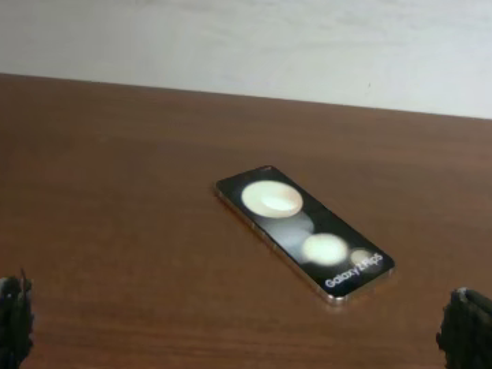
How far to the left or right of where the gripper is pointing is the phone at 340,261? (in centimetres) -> 7.5 centimetres right
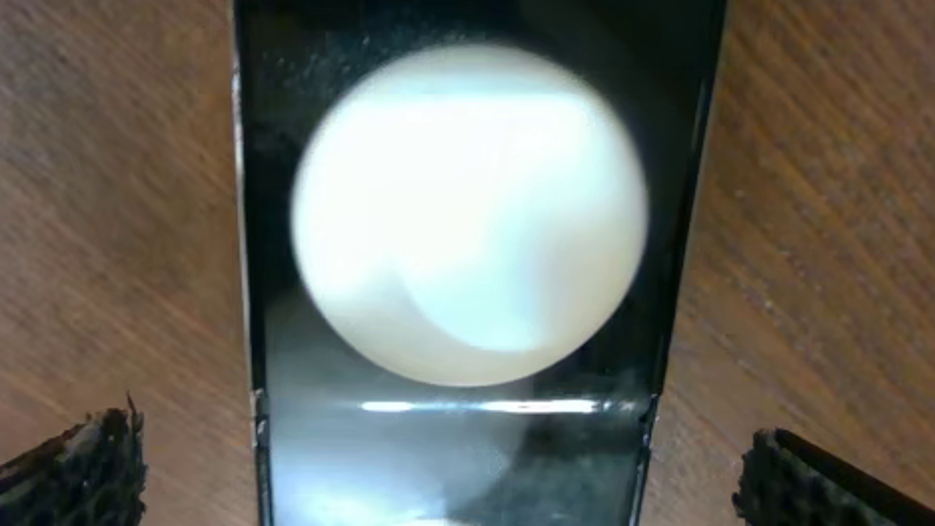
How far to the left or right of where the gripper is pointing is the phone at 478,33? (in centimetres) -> 0.4 centimetres right
